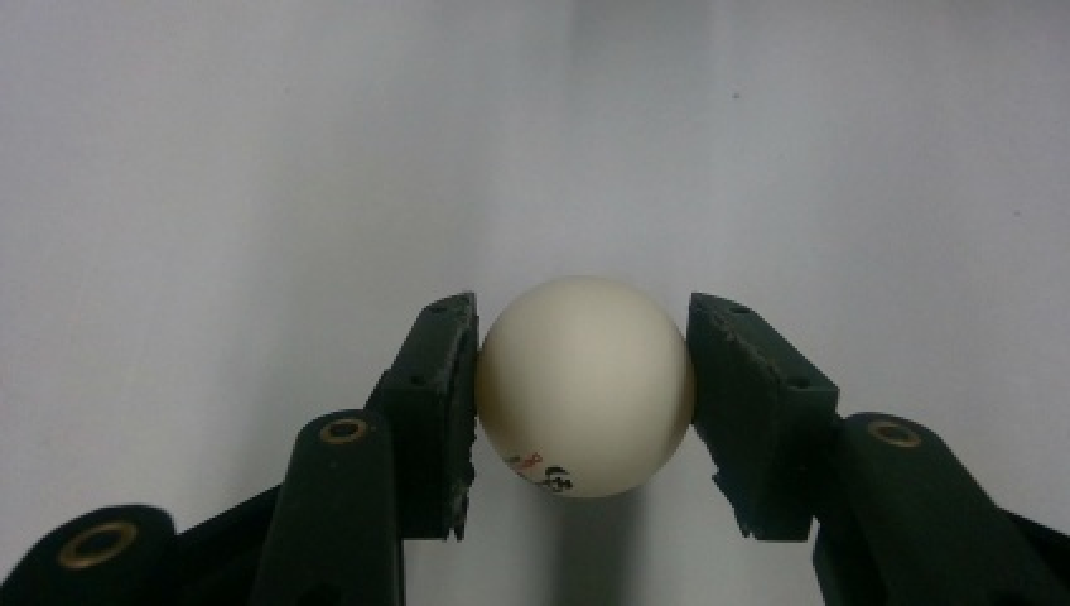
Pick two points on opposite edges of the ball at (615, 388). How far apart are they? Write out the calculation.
Actual span ~ 3.4 cm
Edge pixels: (475, 388), (697, 388)
Span in pixels = 697 - 475 = 222 px
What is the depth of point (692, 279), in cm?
14.3
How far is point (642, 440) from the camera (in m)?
0.07
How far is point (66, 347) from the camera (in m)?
0.15
